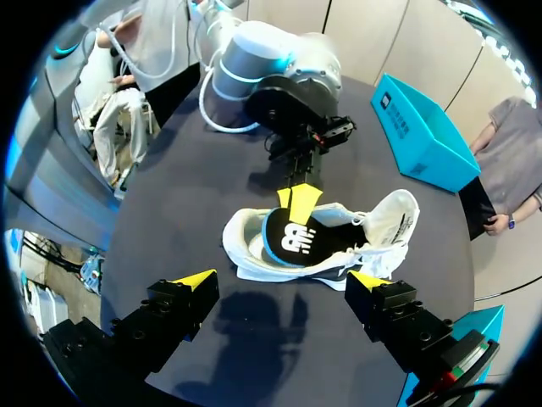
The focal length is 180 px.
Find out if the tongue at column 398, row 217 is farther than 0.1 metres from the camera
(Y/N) Y
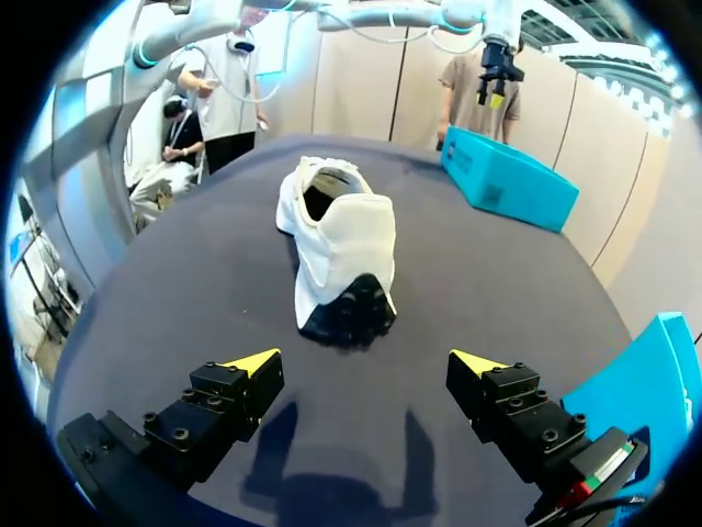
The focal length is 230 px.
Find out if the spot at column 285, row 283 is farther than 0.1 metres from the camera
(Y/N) Y
